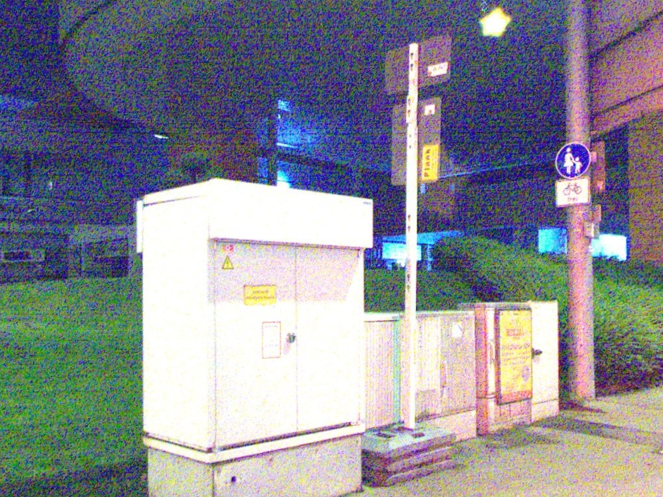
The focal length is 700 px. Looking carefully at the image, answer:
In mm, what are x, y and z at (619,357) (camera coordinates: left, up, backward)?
(-3689, -1353, -9217)

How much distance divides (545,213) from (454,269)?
2980cm

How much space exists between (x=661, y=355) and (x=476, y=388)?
6.60 metres

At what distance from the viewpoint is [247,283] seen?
13.2 ft

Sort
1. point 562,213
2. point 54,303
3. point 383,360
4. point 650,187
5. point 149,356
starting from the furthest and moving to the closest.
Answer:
point 562,213
point 650,187
point 54,303
point 383,360
point 149,356

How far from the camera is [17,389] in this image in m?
5.82

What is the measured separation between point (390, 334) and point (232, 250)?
1959 millimetres

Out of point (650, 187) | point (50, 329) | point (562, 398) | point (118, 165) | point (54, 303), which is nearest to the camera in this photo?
point (562, 398)

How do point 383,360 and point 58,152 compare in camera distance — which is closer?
point 383,360

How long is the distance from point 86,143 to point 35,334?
46.0m

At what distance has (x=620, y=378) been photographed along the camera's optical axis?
373 inches

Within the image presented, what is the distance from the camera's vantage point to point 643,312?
10.1 metres

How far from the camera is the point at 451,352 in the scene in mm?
6094

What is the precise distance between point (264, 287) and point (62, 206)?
161 ft

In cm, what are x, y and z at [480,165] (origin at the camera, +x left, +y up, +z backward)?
(-1219, 650, -5912)

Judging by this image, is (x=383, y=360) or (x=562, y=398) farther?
(x=562, y=398)

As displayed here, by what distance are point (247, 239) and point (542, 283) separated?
8904 mm

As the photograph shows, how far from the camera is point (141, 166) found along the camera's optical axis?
53.8 meters

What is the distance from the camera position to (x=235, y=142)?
45835mm

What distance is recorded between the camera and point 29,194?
48.3 metres

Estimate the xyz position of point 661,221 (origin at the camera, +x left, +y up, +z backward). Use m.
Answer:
(-11.88, 0.90, -26.25)

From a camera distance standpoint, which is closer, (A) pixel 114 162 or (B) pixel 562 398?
(B) pixel 562 398

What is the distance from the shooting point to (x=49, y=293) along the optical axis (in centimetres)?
1151
